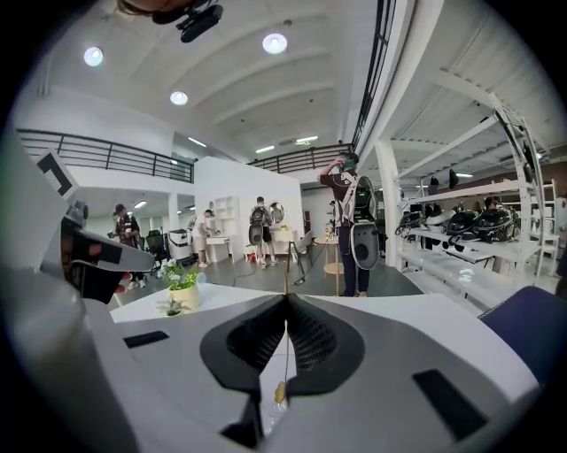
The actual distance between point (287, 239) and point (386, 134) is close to 3.36 metres.
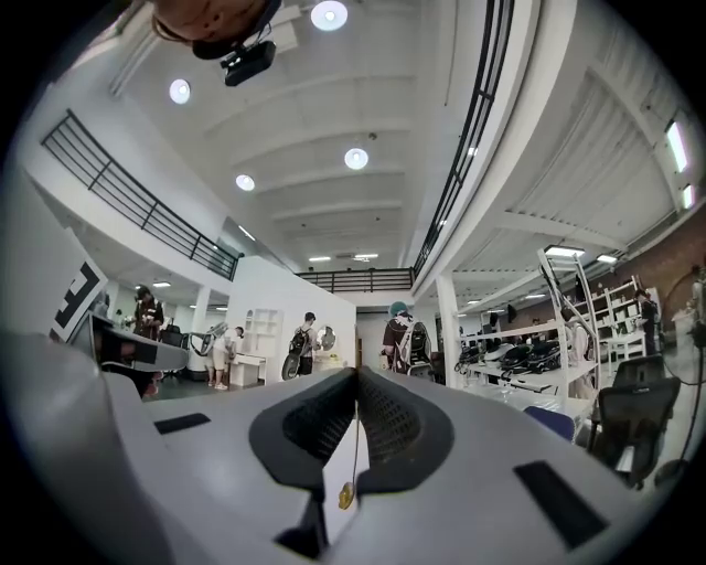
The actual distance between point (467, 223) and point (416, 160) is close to 4.16 metres.
